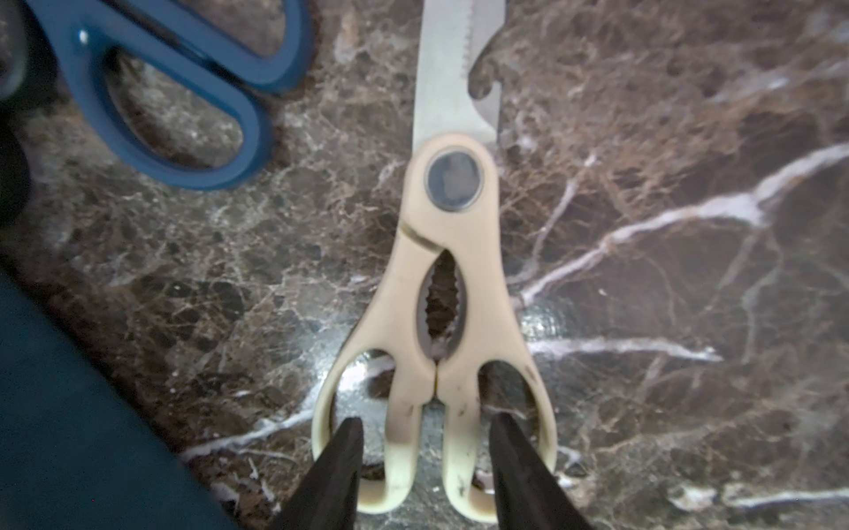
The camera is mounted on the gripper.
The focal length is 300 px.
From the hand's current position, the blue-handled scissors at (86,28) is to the left.
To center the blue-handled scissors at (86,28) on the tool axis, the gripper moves 0.088 m left and 0.105 m up.
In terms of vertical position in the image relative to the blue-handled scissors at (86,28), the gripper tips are further down.
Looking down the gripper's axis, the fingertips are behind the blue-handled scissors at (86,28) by 0.032 m.
